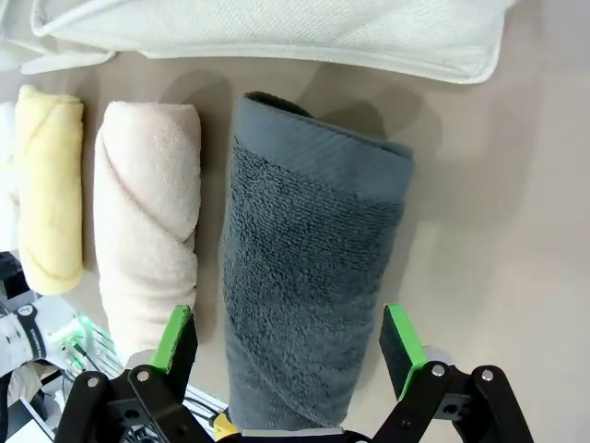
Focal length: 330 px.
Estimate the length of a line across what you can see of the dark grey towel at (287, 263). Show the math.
Actual span ≈ 8.1 cm
Endpoints: (223, 258), (384, 272)
Apparent span = √((384 − 223)² + (272 − 258)²) = 162 px
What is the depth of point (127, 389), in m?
0.089
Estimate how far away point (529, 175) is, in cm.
16.0
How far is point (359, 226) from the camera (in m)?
0.141
